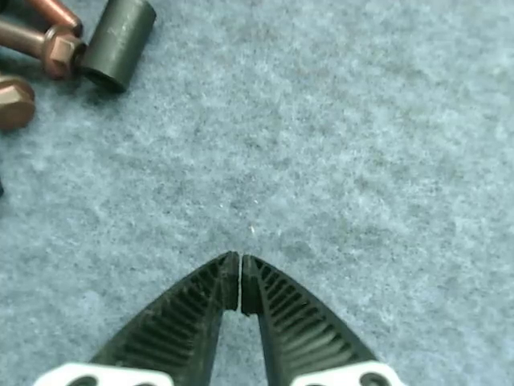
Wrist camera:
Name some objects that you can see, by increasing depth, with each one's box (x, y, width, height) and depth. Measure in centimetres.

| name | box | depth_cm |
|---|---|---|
| copper hex bolt | [0, 74, 35, 58] | 12.9 |
| copper hex bolt | [0, 20, 86, 60] | 12.9 |
| black metal cylinder | [81, 0, 76, 92] | 13.3 |

